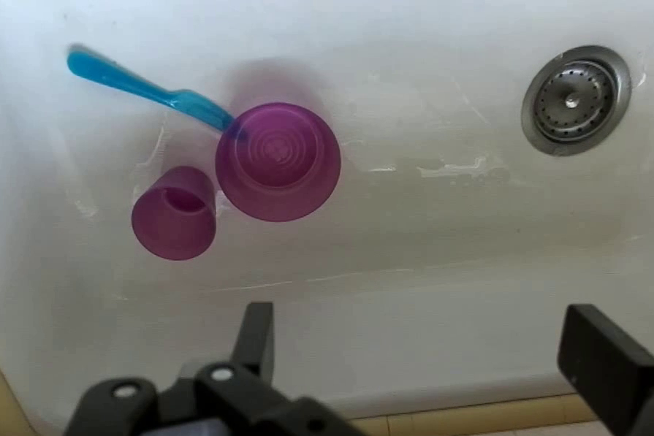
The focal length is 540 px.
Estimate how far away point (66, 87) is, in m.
0.498
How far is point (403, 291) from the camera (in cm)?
62.0
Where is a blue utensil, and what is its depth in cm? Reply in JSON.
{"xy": [134, 84], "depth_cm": 50.0}
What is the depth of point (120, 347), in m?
0.599
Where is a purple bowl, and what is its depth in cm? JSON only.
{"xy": [280, 205], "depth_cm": 54.9}
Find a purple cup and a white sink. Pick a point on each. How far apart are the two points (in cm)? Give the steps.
Purple cup: at (172, 234), depth ≈ 52.6 cm
White sink: at (427, 336), depth ≈ 58.1 cm
Offset in the image plane ≈ 28.3 cm
Depth offset = 58.1 - 52.6 = 5.5 cm
Distance = √(offset in the image plane² + depth offset²) = √(28.3² + 5.5²) = 28.8 cm
